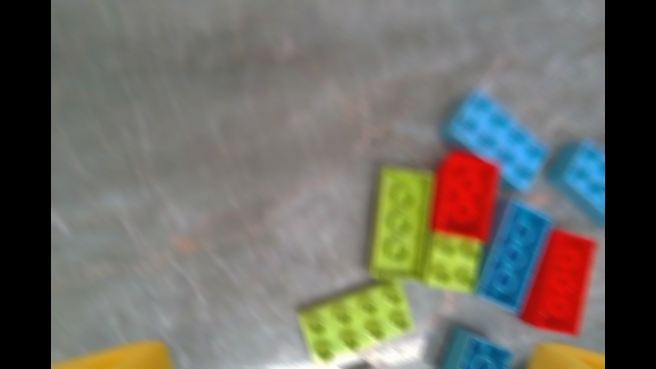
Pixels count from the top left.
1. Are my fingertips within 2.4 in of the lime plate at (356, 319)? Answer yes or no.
no
